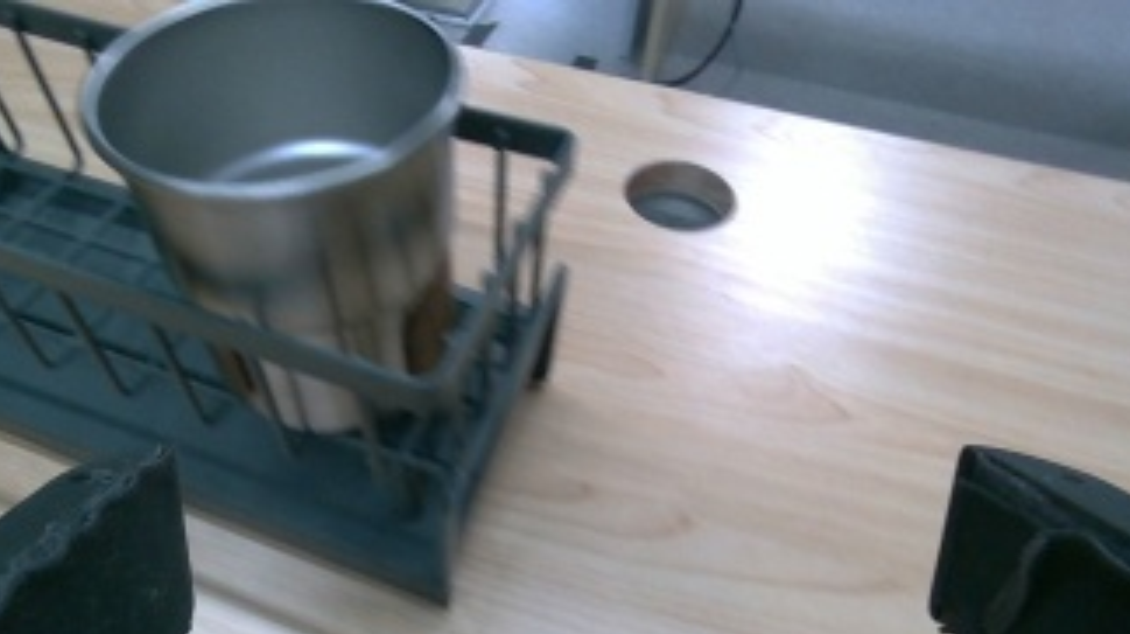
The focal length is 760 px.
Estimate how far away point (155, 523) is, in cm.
7.9
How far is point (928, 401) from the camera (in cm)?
27.4
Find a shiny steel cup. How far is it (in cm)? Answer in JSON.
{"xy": [267, 106], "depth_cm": 19.8}
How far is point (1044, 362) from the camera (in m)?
0.28
